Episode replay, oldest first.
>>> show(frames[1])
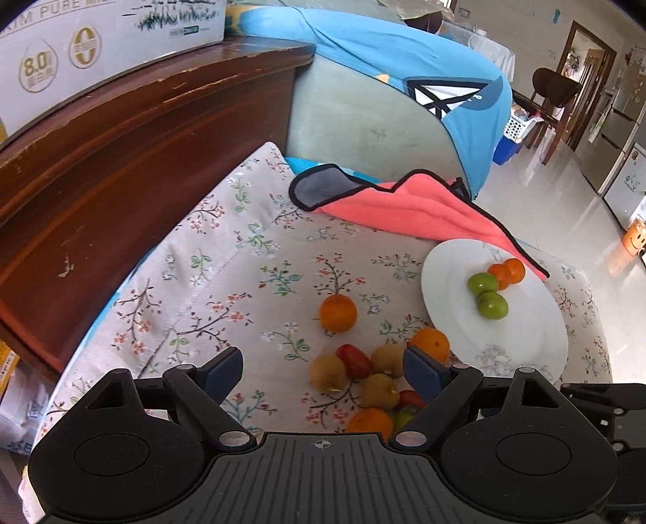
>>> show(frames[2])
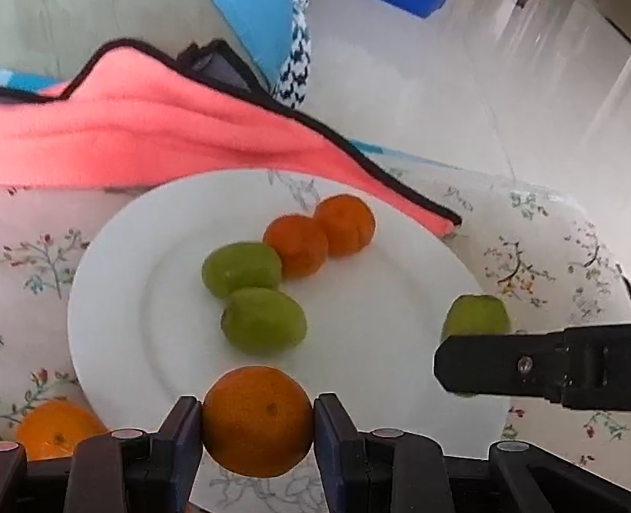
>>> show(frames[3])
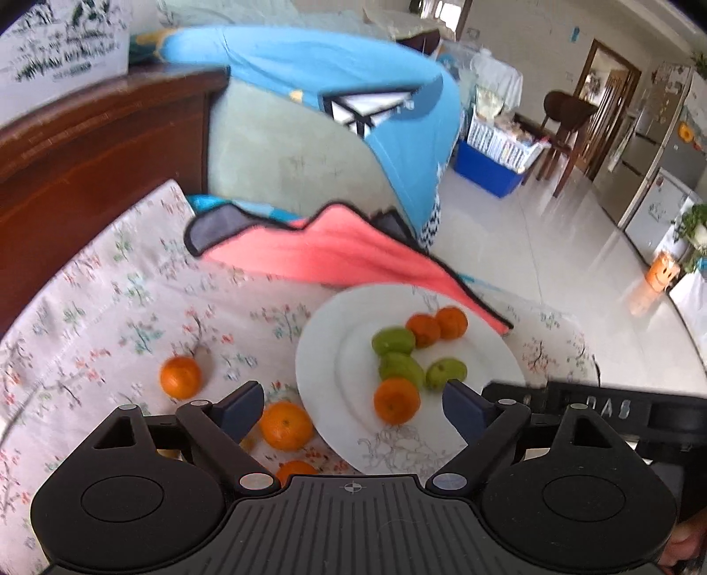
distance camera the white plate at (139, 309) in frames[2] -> 24.0 cm
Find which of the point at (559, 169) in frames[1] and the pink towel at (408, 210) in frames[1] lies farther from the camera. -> the point at (559, 169) in frames[1]
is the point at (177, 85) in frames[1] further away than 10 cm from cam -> yes
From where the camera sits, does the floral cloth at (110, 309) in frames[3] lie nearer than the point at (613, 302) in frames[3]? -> yes
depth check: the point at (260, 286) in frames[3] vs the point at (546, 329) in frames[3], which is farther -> the point at (546, 329) in frames[3]
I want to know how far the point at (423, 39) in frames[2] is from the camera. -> 153.0 cm
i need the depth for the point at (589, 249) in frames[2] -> 39.5 cm
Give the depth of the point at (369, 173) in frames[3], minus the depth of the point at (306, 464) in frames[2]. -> 15.5 cm
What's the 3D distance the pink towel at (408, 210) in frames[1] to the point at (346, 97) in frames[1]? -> 19.5 cm
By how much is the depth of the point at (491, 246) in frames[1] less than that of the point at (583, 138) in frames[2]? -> 106.4 cm
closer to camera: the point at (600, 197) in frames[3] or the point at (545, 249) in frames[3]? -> the point at (545, 249) in frames[3]
